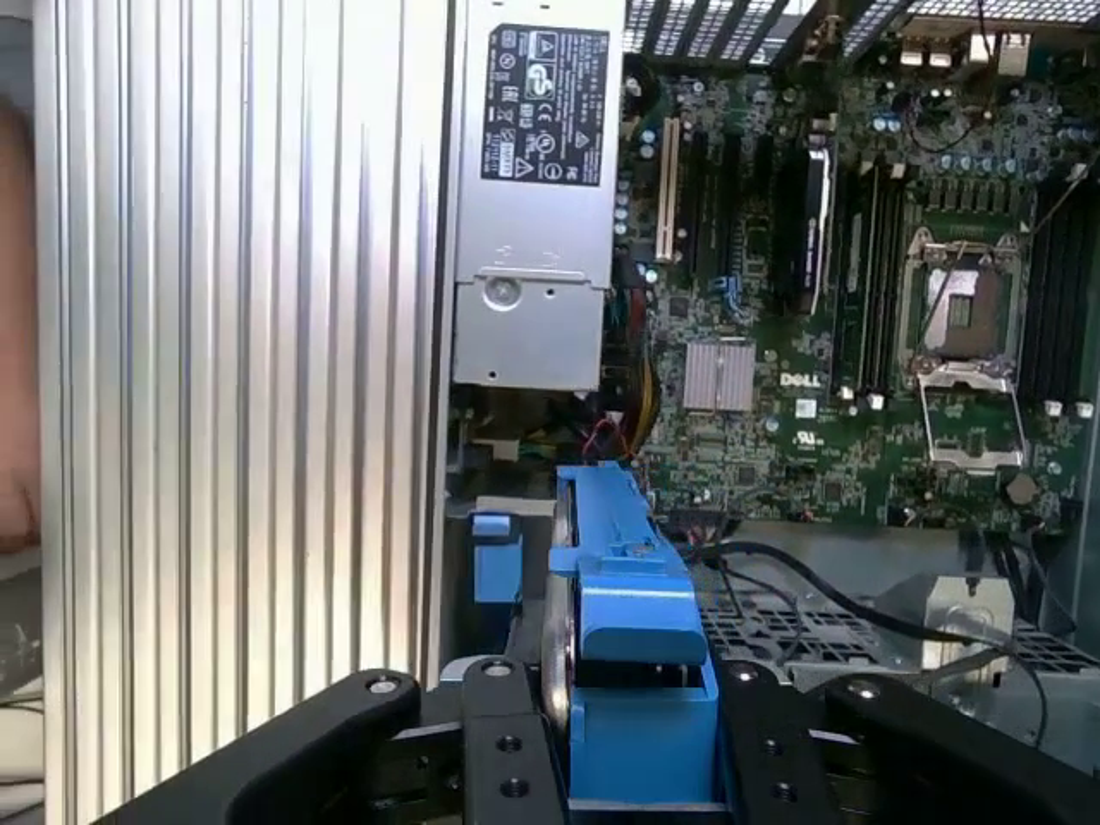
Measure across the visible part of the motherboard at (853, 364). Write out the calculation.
Physical span ≈ 29.1 cm
Endpoints: (848, 523), (864, 77)
Span in pixels = √((864 − 848)² + (523 − 77)²) = 446 px
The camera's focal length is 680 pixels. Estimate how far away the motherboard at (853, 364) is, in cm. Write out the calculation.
Depth = focal length × physical span / span in pixels = 680 × 29.1 / 446 = 44.4 cm
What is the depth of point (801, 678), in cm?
37.3
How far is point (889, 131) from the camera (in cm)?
43.3
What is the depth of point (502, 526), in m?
0.31
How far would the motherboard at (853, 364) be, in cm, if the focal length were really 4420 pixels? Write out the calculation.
Depth = focal length × physical span / span in pixels = 4420 × 29.1 / 446 = 288.4 cm
